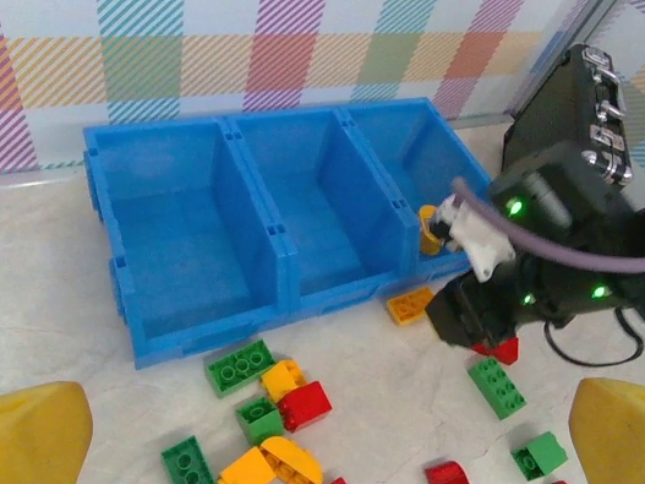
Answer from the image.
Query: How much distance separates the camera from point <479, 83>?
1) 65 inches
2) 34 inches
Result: 2
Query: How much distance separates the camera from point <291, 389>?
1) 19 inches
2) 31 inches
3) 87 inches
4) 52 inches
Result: 1
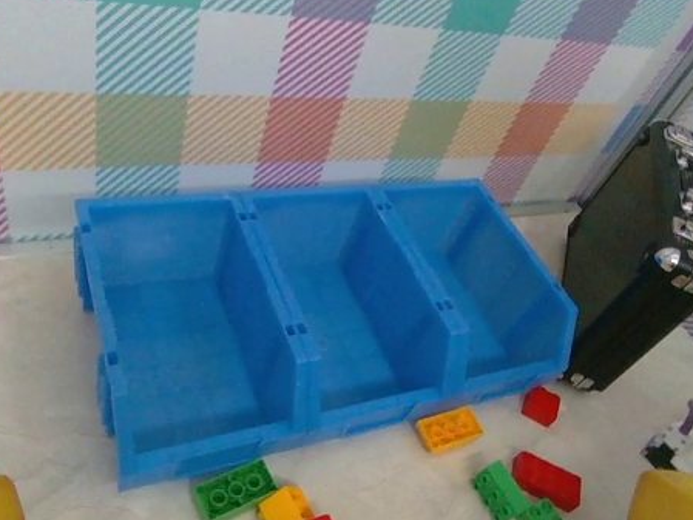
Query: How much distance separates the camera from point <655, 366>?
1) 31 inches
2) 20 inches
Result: 1
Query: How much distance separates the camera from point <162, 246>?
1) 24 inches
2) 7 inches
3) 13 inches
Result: 1
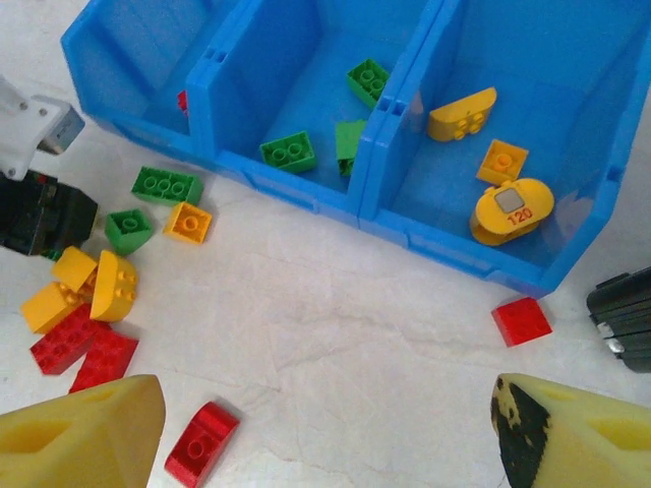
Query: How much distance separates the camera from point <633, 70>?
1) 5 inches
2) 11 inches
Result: 2
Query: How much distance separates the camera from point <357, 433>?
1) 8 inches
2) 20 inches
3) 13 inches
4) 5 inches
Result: 3
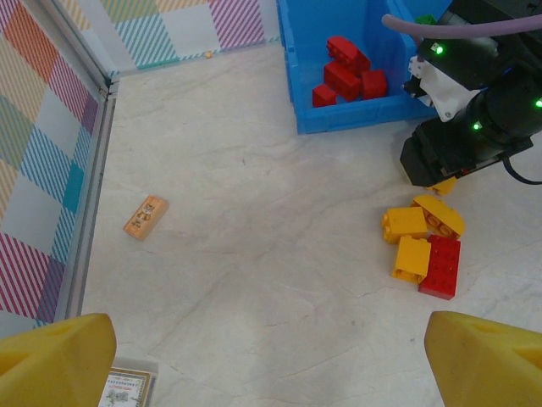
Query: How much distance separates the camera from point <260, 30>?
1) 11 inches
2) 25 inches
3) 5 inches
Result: 2
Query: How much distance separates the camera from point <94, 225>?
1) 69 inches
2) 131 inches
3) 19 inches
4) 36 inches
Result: 3
